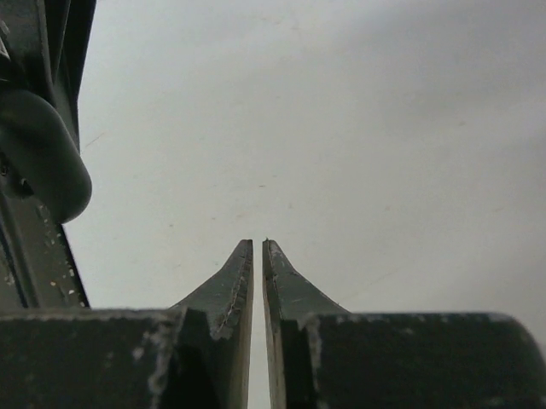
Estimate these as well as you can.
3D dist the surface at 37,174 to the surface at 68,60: 4.7 cm.
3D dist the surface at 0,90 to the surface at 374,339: 13.0 cm.
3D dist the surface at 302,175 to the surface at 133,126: 19.2 cm.
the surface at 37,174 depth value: 12.1 cm.
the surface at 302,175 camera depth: 40.6 cm.
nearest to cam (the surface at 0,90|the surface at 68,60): The surface at 0,90.
